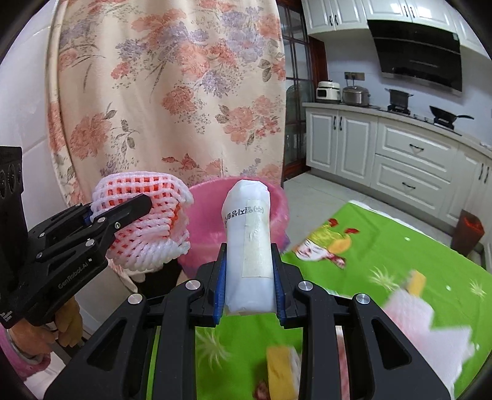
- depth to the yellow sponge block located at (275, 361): 13.5 cm
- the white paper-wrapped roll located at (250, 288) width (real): 2.4 cm
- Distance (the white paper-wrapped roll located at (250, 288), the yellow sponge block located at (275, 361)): 12.8 cm
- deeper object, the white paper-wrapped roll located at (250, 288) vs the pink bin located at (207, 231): the pink bin
